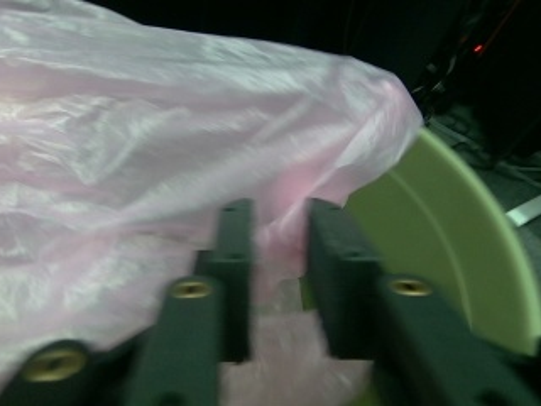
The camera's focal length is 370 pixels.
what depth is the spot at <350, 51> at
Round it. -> 147 cm
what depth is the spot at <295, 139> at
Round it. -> 15 cm
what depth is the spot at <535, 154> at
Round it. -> 180 cm
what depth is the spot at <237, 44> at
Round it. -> 17 cm
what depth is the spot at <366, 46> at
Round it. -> 143 cm
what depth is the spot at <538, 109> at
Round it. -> 137 cm
